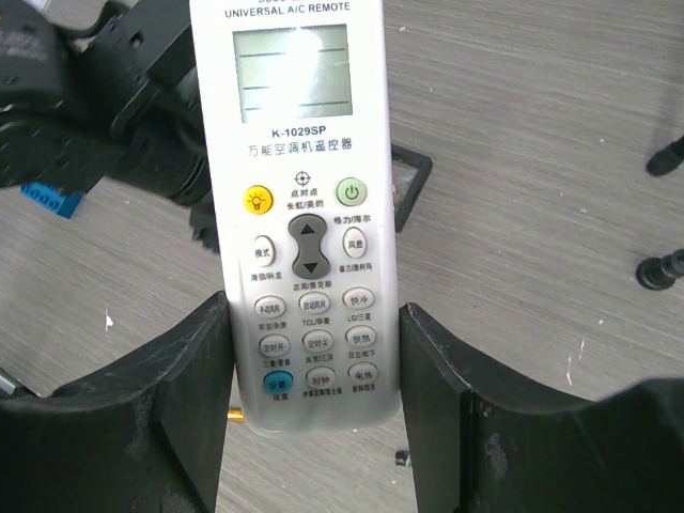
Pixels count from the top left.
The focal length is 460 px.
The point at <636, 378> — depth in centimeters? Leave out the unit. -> 34.7
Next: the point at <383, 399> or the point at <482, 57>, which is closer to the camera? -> point at <383, 399>
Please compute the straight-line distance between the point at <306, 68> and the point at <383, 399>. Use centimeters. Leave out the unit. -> 9.6
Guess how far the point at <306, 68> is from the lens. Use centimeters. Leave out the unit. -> 12.1
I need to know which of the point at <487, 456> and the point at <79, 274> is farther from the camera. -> point at <79, 274>
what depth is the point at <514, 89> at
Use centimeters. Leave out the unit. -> 42.2
